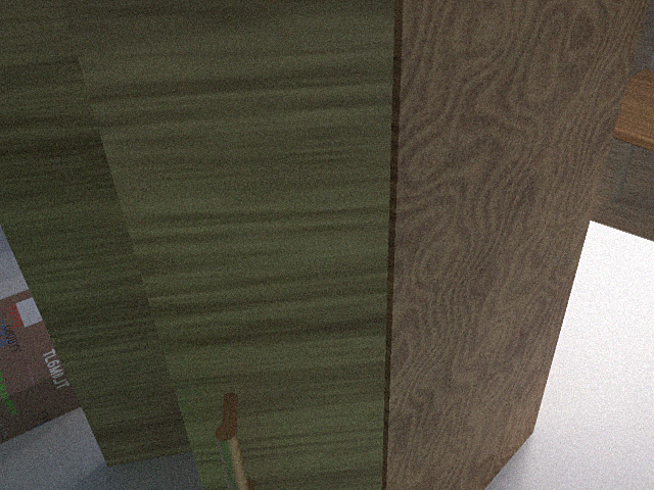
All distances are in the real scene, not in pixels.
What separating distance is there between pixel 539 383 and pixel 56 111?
493 mm

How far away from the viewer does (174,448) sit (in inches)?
27.42

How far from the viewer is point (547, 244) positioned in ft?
1.550

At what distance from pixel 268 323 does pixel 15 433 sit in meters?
0.542

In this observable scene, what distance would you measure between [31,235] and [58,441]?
32.5 cm

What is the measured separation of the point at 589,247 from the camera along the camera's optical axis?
3.130 ft

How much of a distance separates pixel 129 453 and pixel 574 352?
0.538 meters

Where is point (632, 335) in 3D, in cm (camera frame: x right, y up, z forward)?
(39.4, -11.7, 81.2)

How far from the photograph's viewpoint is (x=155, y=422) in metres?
0.665

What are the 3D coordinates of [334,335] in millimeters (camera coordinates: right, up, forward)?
(4, -47, 335)

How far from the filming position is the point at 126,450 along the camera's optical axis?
685mm

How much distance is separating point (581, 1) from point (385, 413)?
0.871ft

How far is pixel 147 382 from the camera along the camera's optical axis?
2.057ft

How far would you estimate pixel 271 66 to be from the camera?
0.796 ft

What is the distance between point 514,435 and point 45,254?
18.66 inches

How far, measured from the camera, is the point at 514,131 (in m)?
0.353

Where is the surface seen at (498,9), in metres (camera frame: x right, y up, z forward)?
(0.078, 0.107, 0.289)

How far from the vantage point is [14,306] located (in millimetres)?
810
